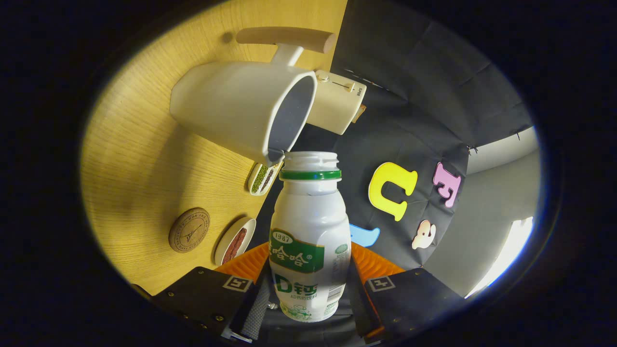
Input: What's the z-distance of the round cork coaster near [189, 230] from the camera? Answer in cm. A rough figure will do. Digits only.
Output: 17
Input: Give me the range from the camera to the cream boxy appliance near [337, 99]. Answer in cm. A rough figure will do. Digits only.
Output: 35
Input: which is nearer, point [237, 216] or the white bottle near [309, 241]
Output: white bottle near [309, 241]
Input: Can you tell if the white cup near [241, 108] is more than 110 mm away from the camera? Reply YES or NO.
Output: NO
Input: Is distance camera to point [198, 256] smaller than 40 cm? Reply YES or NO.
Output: YES
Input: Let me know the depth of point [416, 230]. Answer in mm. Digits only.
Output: 757
